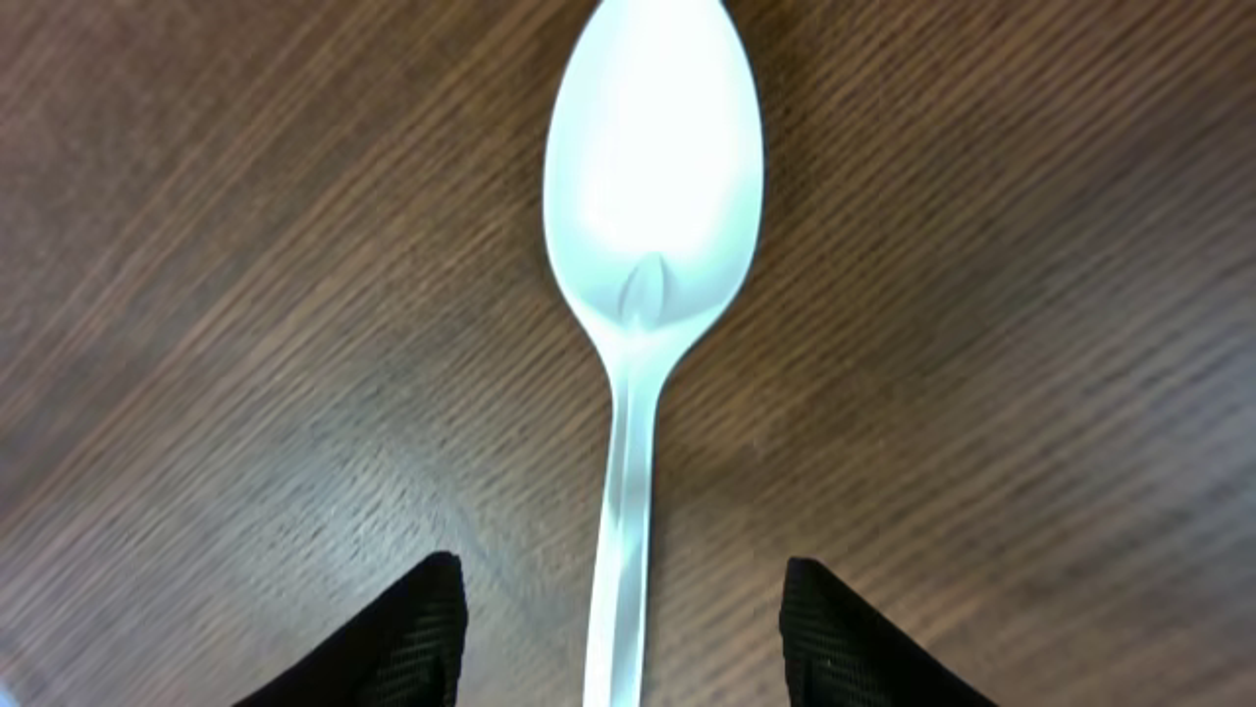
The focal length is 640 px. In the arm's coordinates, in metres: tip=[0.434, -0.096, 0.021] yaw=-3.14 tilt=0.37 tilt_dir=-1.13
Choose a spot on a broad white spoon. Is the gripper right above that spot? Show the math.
Broad white spoon: at (656, 130)
Going straight down, the gripper lands at: (646, 517)
Offset right in the image: about 0.002 m
Offset up in the image: about 0.070 m
Image right, in the arm's axes = (cos(yaw), sin(yaw)) = (cos(-3.14), sin(-3.14)) = (-1.000, -0.002)
Image up, in the arm's axes = (-sin(yaw), cos(yaw)) = (0.002, -1.000)
Move = offset right * image right + offset up * image up = 0.002 * (-1.000, -0.002) + 0.070 * (0.002, -1.000) = (-0.002, -0.070) m
Goal = tip + move = (0.434, -0.096) + (-0.002, -0.070) = (0.432, -0.166) m
Distance to move = sqrt((-0.002)^2 + (-0.070)^2) = 0.070 m
Lined up (within 0.02 m)? 0.070 >= 0.02, so no
